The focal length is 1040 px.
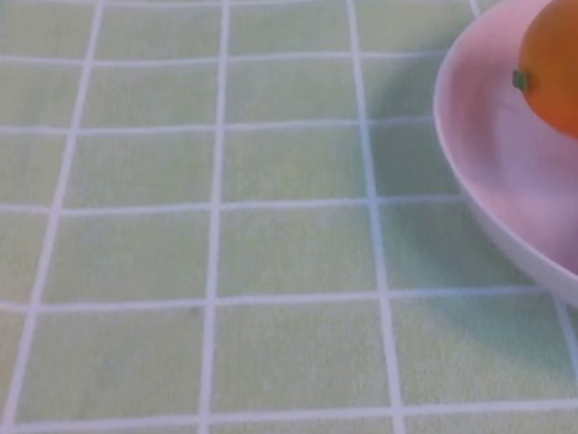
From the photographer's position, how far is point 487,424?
0.251 metres

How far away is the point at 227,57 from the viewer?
373 millimetres

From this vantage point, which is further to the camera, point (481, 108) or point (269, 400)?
point (481, 108)

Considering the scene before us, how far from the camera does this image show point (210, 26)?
1.274 feet

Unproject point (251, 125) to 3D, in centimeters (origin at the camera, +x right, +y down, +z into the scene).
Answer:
(-1.2, -3.0, 34.3)

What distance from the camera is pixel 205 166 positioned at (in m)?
0.329

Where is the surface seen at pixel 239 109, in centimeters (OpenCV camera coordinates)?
(-1.6, -3.6, 35.0)

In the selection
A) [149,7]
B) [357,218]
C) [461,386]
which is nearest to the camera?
[461,386]

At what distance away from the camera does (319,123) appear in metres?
0.342

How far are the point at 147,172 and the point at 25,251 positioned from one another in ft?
0.151

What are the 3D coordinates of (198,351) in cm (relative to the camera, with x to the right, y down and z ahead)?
(-2.4, 3.5, 27.4)

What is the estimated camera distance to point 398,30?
0.380 m

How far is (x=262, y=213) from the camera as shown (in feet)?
1.021

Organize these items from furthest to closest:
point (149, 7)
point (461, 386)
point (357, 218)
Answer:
1. point (149, 7)
2. point (357, 218)
3. point (461, 386)

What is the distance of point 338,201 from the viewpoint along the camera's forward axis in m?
0.313

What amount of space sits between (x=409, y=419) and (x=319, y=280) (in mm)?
52

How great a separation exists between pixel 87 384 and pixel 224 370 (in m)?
0.035

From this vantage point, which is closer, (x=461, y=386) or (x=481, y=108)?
(x=461, y=386)

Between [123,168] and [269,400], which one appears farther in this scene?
[123,168]

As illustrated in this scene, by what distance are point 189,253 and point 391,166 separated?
7.0cm

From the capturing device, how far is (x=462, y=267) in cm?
29.0

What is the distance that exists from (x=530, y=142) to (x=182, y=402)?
0.137 metres

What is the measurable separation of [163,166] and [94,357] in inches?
3.03
